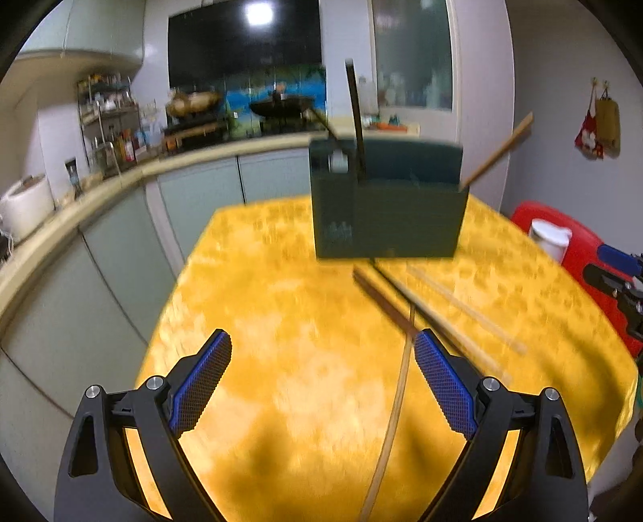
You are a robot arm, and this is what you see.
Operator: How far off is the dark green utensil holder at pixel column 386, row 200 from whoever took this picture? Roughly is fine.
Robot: Roughly 29 centimeters.
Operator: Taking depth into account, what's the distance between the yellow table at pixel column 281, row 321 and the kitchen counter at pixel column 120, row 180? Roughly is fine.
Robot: Roughly 88 centimeters.
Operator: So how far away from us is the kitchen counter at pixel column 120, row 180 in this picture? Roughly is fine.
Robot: Roughly 65 centimeters.
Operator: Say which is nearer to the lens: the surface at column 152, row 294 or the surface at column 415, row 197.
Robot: The surface at column 415, row 197.
